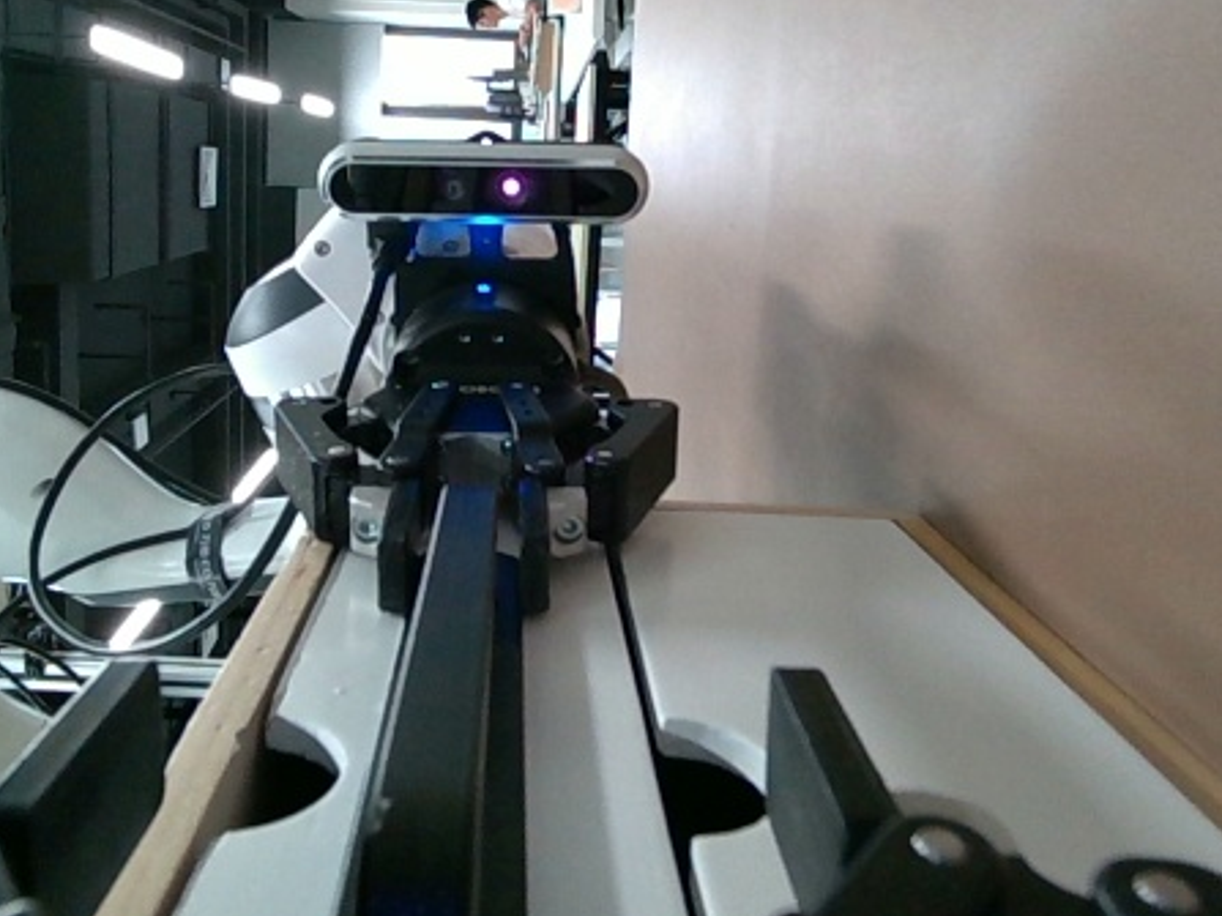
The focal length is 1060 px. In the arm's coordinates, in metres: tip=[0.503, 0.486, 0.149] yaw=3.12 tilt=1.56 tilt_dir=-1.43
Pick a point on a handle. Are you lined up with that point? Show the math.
Handle: pixel (455, 682)
Going straight down, the gripper lands at: (473, 690)
Gap right in the image ≈ 0.001 m
Gap up in the image ≈ 0.001 m
Image right, in the arm's axes = (cos(yaw), sin(yaw)) = (cos(3.12), sin(3.12)) = (-1.000, 0.022)
Image up, in the arm's axes = (-sin(yaw), cos(yaw)) = (-0.022, -1.000)
Move = gap right · image right + gap up · image up = 0.001 · (-1.000, 0.022) + 0.001 · (-0.022, -1.000) = (-0.001, -0.001) m
Target = tip + move = (0.503, 0.486) + (-0.001, -0.001) = (0.502, 0.485) m
Distance to move = √((-0.001)² + (-0.001)²) = 0.001 m
Lined up (within 0.02 m)? 0.001 < 0.02, so yes
